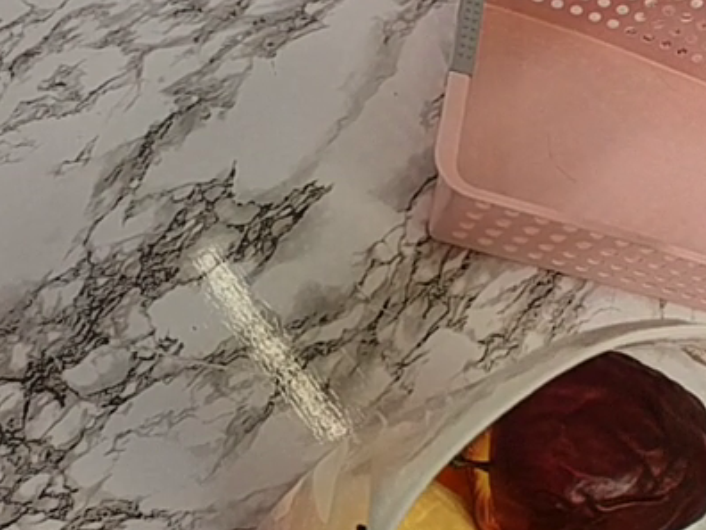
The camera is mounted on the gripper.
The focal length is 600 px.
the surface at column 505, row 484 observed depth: 6.2 in
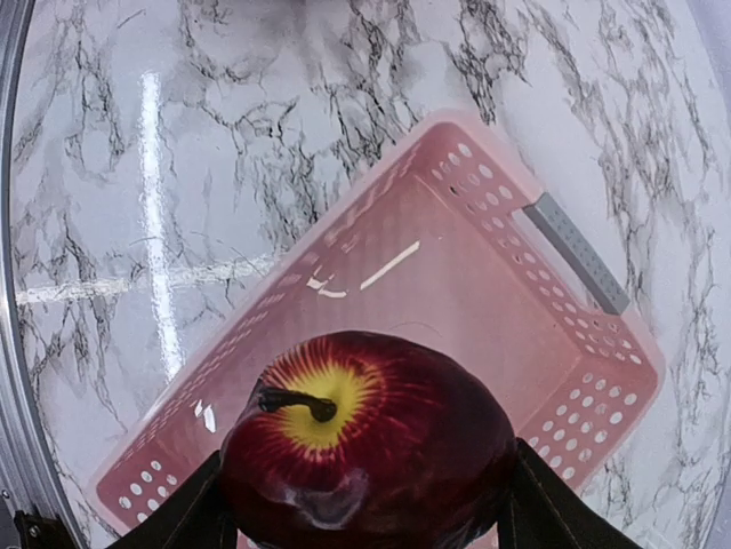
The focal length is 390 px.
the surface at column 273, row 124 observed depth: 9.7 in
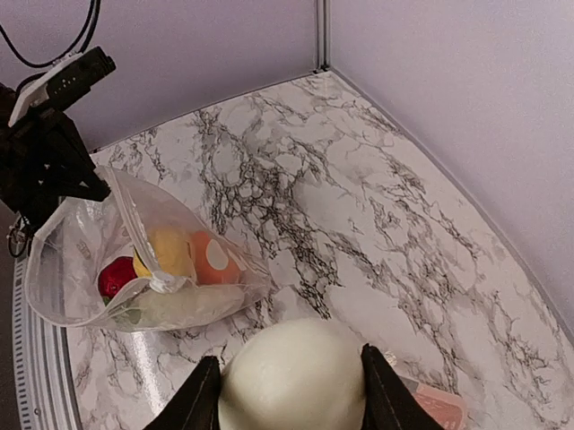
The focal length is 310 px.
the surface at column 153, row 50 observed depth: 23.8 in
